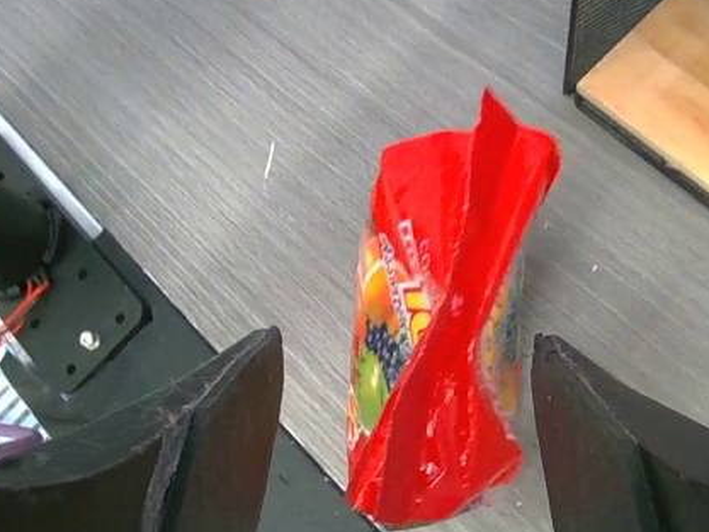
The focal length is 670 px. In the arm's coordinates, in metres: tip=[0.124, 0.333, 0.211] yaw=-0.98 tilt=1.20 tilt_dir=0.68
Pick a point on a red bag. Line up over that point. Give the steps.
Red bag: at (437, 367)
Going straight down, the gripper lands at: (446, 389)
Offset right in the image ~ -0.003 m
Offset up in the image ~ 0.007 m
Image right, in the arm's axes = (cos(yaw), sin(yaw)) = (cos(-0.98), sin(-0.98)) = (0.557, -0.830)
Image up, in the arm's axes = (-sin(yaw), cos(yaw)) = (0.830, 0.557)
Move = offset right * image right + offset up * image up = -0.003 * (0.557, -0.830) + 0.007 * (0.830, 0.557) = (0.004, 0.006) m
New position = tip + move = (0.124, 0.333) + (0.004, 0.006) = (0.128, 0.339) m
Length of the move = sqrt(0.004**2 + 0.006**2) = 0.007 m
Already lined up (within 0.02 m)? 0.007 < 0.02, so yes
